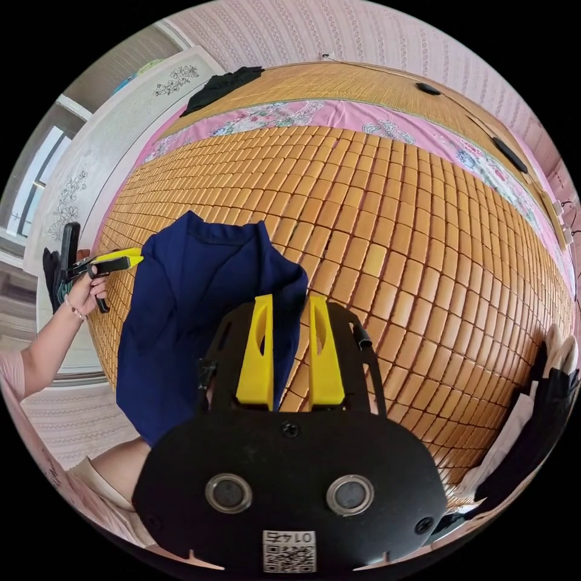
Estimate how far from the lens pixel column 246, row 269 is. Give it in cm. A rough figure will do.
24
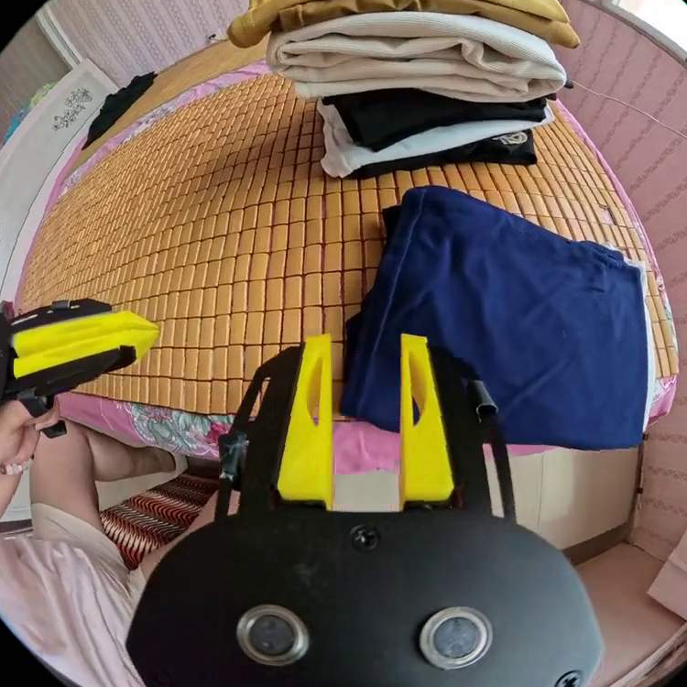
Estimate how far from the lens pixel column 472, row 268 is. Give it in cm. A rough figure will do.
22
